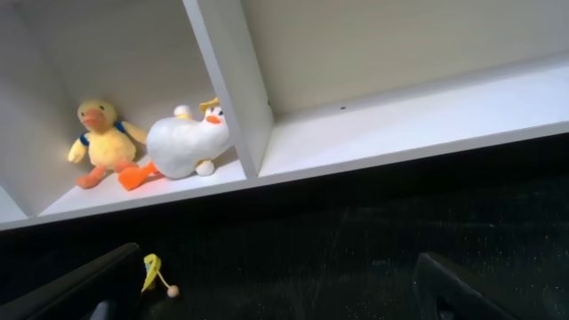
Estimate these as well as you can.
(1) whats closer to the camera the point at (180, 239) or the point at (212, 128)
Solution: The point at (212, 128)
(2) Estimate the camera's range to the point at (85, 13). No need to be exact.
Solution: 407 millimetres
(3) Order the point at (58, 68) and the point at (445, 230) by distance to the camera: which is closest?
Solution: The point at (445, 230)
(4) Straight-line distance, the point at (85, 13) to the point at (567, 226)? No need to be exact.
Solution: 624 millimetres
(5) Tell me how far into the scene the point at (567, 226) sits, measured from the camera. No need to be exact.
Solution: 273 millimetres
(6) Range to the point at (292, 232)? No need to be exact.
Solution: 364 millimetres
